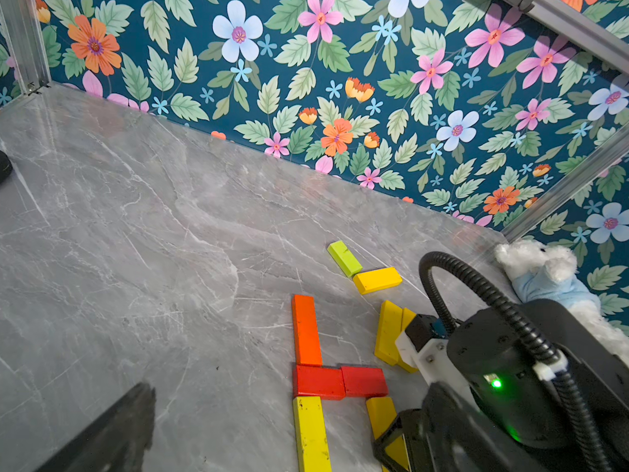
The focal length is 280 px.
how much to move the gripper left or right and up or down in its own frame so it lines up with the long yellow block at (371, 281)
Shift 126 millimetres to the right and 182 millimetres down.
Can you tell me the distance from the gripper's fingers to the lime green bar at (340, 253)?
Something like 392 millimetres.
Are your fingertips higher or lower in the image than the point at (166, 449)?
The fingertips are higher in the image.
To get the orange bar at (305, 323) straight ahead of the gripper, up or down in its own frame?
For pointing at the orange bar at (305, 323), the required vertical shift in gripper coordinates is down.
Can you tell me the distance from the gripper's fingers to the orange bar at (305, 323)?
Something like 274 millimetres.
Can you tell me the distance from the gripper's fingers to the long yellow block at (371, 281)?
Something like 388 millimetres.
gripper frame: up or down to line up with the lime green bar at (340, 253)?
To aim directly at the lime green bar at (340, 253), the end effector must shift, in its own frame, down.
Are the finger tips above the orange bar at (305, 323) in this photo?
No.
